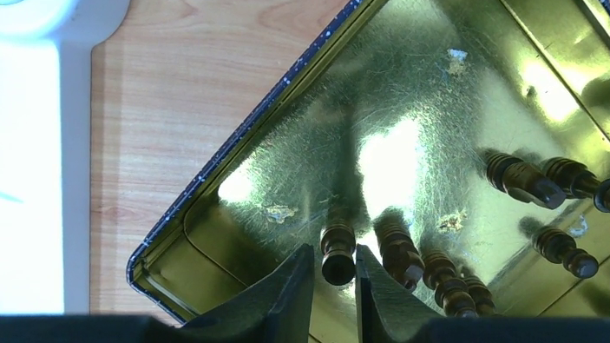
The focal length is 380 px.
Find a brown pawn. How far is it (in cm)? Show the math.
Pixel: (453, 299)
Opposite edges: (435, 294), (461, 279)
Size in the image = √((461 - 435)² + (294 - 279)²) = 30 px
Real size ≈ 1.3 cm
Depth = focal length · real size / size in the image = 380 · 1.3 / 30 = 16.5 cm
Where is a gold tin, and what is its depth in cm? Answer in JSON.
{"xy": [435, 79], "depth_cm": 15.9}
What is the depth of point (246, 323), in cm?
7.2
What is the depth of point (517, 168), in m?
0.151
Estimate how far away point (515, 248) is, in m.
0.186
